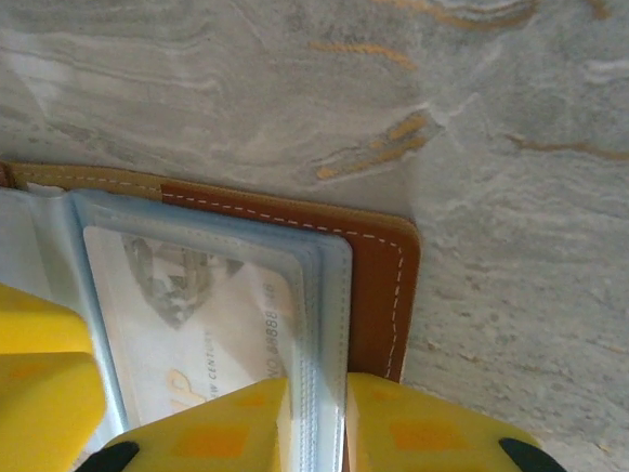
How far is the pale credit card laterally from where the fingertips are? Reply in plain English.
Looks like 2.7 cm left.
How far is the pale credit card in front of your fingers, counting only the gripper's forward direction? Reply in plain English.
Estimated 0.8 cm.
